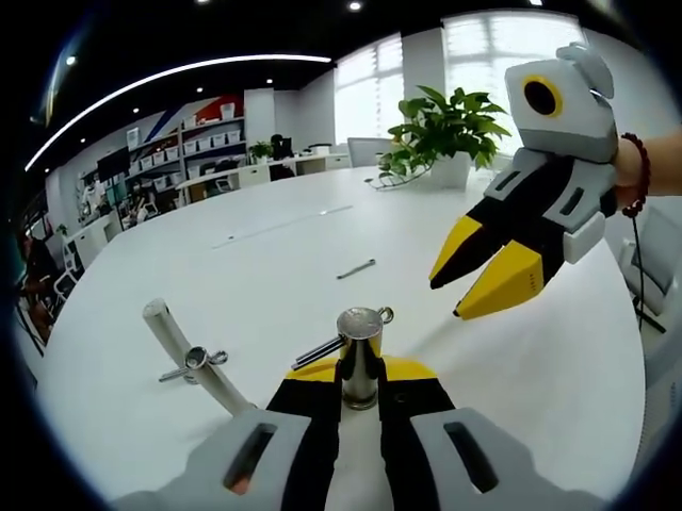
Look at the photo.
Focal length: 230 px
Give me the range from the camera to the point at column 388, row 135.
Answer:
304.6 cm
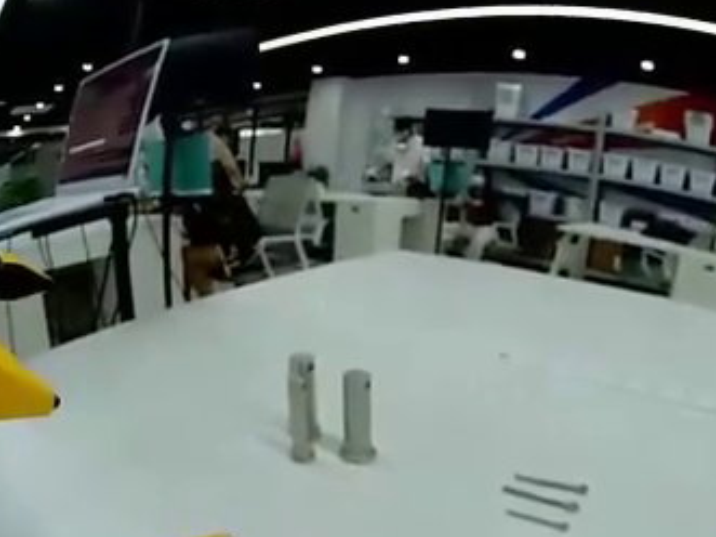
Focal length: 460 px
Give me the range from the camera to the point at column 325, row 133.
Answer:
611.3 cm
